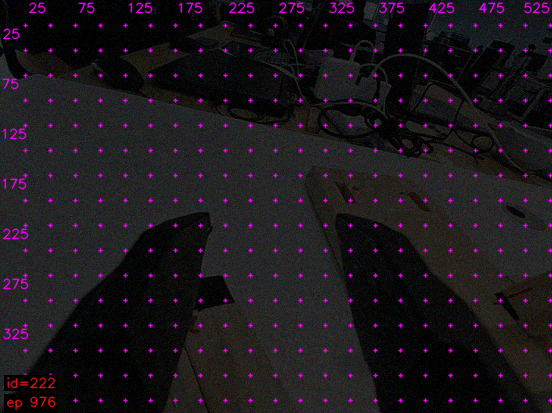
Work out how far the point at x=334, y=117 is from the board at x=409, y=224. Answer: about 13.6 inches
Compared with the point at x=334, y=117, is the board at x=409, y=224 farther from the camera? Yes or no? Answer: no
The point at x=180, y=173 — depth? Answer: about 11.3 inches
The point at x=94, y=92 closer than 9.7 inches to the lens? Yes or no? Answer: no
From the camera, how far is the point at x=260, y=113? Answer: about 20.0 inches
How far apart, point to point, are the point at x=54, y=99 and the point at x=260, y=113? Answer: about 12.0 inches
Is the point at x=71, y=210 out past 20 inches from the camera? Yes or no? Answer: no
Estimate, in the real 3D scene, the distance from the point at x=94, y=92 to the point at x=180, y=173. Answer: about 9.4 inches
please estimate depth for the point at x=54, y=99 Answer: about 14.0 inches
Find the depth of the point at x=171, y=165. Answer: about 11.6 inches
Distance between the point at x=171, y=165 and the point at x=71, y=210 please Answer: about 4.2 inches
